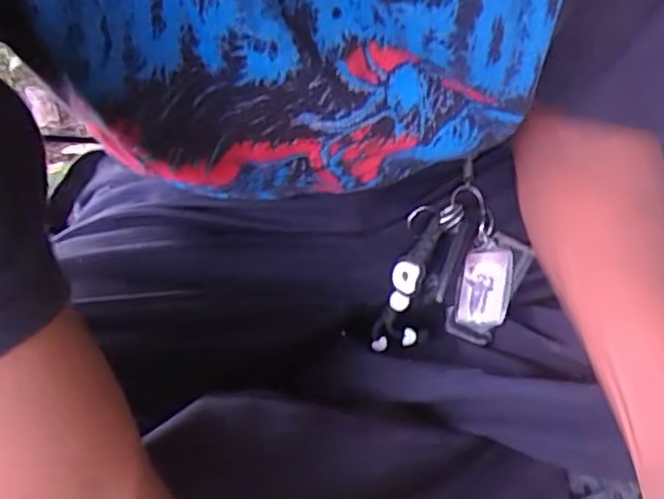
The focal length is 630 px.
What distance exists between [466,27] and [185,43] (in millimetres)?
108

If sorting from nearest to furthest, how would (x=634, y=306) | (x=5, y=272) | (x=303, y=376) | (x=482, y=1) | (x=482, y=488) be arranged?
(x=5, y=272)
(x=482, y=1)
(x=634, y=306)
(x=482, y=488)
(x=303, y=376)

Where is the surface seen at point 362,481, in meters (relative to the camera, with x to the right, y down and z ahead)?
(0.017, 0.123, 0.333)

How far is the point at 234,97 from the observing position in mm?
269

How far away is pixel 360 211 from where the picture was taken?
0.429 metres

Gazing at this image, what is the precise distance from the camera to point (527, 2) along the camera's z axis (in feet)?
0.781

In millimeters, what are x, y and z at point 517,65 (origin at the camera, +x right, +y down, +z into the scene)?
(79, -78, 265)

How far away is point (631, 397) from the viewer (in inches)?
10.98

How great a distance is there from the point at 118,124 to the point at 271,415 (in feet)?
0.511

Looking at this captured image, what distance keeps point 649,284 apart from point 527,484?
163 mm

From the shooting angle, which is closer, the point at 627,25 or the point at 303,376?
the point at 627,25

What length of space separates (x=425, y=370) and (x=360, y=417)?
2.52 inches

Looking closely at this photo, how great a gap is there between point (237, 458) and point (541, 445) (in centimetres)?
18.9

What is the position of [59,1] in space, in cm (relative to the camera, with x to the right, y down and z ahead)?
(-8.7, -7.9, 21.5)

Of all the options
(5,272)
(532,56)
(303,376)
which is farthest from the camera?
(303,376)

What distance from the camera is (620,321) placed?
0.958ft

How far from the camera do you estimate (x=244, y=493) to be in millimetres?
295

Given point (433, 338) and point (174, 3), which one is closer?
point (174, 3)

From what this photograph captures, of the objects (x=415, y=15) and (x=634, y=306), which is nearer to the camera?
(x=415, y=15)

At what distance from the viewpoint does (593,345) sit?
307 millimetres

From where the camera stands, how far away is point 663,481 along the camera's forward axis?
0.808 feet

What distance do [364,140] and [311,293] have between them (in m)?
0.153

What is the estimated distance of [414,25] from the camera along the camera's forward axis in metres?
0.239
